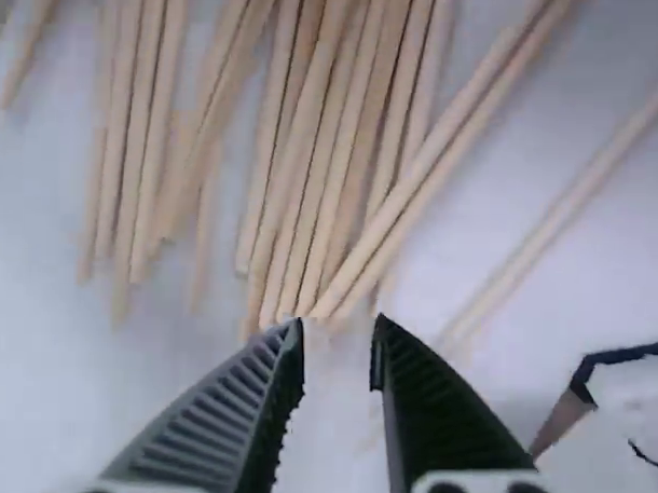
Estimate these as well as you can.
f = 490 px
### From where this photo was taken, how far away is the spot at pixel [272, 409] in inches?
around 4 inches

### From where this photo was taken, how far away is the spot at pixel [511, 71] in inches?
around 6 inches

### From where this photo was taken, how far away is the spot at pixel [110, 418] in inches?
around 8 inches

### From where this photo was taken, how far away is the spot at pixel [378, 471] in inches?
around 8 inches

